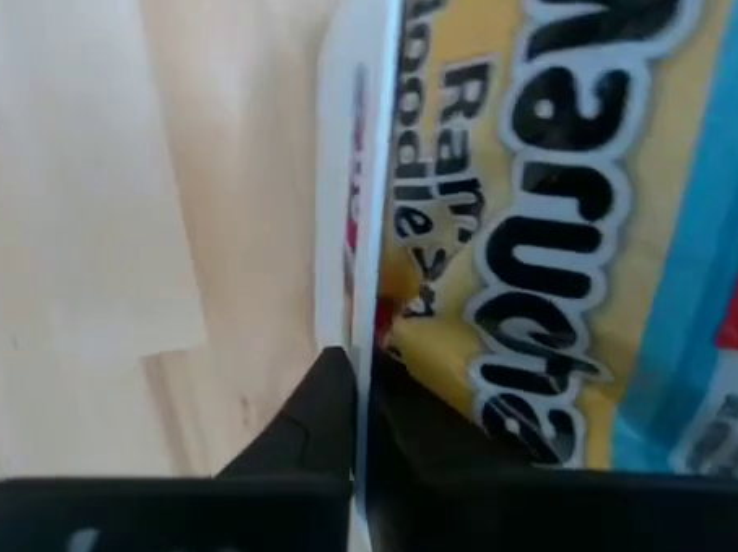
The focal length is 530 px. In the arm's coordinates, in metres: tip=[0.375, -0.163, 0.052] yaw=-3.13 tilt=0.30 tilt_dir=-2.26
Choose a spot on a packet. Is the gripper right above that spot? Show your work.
Packet: pixel (587, 200)
Spot straight below the gripper: (295, 318)
Offset right in the image ≈ 0.016 m
Offset up in the image ≈ 0.035 m
Image right, in the arm's axes = (cos(yaw), sin(yaw)) = (cos(-3.13), sin(-3.13)) = (-1.000, -0.012)
Image up, in the arm's axes = (-sin(yaw), cos(yaw)) = (0.012, -1.000)
Move = offset right * image right + offset up * image up = 0.016 * (-1.000, -0.012) + 0.035 * (0.012, -1.000) = (-0.016, -0.035) m
New position = tip + move = (0.375, -0.163) + (-0.016, -0.035) = (0.359, -0.198) m
Length of the move = sqrt((-0.016)^2 + (-0.035)^2) = 0.038 m
Lined up (within 0.02 m)? 0.038 >= 0.02, so no
